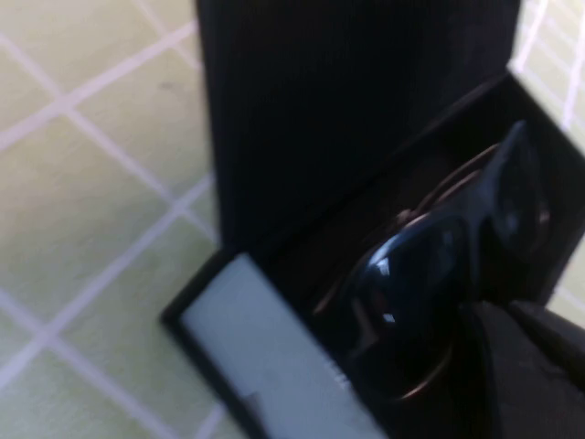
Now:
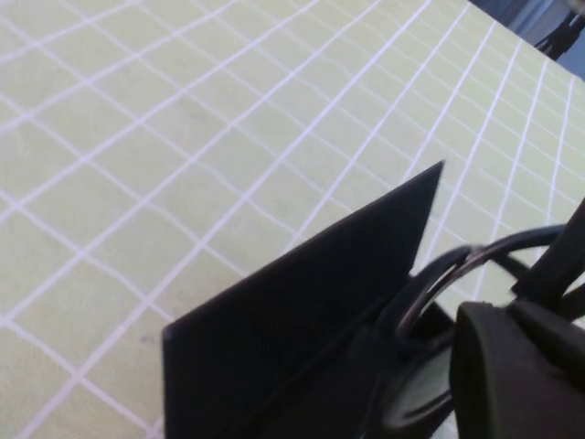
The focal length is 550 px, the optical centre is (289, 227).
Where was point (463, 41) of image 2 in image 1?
out of view
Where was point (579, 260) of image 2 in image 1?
moved
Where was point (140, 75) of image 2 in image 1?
out of view
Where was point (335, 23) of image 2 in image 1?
out of view
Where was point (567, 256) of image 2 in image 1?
moved
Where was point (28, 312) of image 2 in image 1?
out of view
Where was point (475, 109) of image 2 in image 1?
out of view
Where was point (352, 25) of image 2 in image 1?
out of view
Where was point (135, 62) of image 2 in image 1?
out of view
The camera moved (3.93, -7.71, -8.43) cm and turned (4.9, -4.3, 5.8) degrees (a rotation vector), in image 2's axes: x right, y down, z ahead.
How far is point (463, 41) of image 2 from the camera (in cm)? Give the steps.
Same point in image 1: out of view, so can't triangulate
Estimated depth ≈ 61.3 cm
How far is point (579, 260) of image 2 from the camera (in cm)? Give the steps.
Same point in image 1: it moved, so can't triangulate
Estimated depth ≈ 14.1 cm
